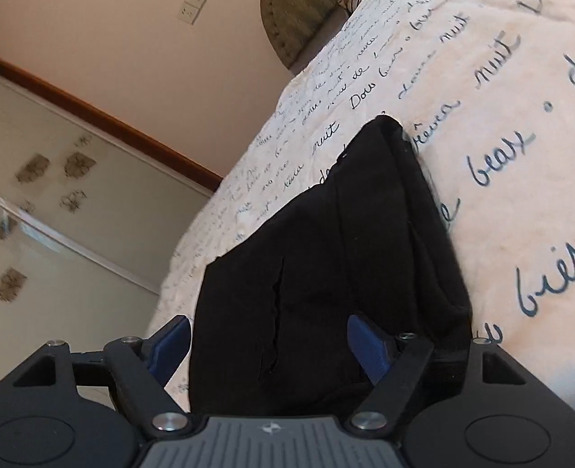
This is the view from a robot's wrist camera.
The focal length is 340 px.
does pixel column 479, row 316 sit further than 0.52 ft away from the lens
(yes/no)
no
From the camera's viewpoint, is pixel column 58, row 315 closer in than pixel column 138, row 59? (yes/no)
yes
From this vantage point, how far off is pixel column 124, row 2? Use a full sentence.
The depth at pixel column 124, row 2 is 3.9 ft.
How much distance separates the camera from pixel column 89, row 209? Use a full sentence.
Pixel column 89, row 209 sits 4.2 ft from the camera.
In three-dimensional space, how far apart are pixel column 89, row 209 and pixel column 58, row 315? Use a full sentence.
The Euclidean distance from pixel column 89, row 209 to pixel column 58, row 315 measures 1.7 ft.
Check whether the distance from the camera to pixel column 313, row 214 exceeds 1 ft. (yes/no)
no
